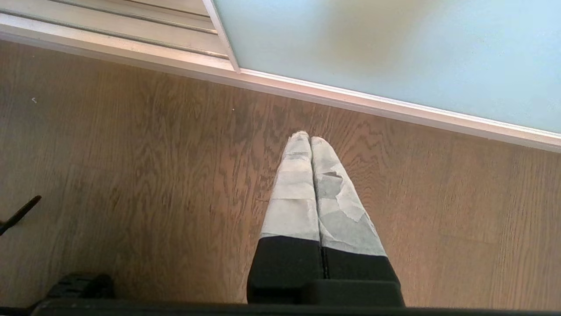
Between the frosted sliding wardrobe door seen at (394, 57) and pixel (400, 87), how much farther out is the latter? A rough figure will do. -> The difference in camera distance, pixel (400, 87) minus the frosted sliding wardrobe door seen at (394, 57), is 9 cm.
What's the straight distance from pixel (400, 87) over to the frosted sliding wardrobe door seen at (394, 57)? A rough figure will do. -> The actual distance between pixel (400, 87) and the frosted sliding wardrobe door seen at (394, 57) is close to 10 cm.
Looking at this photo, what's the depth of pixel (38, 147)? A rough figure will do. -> The distance between the lens and pixel (38, 147) is 56 cm.
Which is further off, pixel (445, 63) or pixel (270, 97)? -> Ranking pixel (445, 63) and pixel (270, 97) by depth, the farther comes out as pixel (270, 97).
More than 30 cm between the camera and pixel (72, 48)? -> yes
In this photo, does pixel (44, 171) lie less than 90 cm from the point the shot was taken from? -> yes
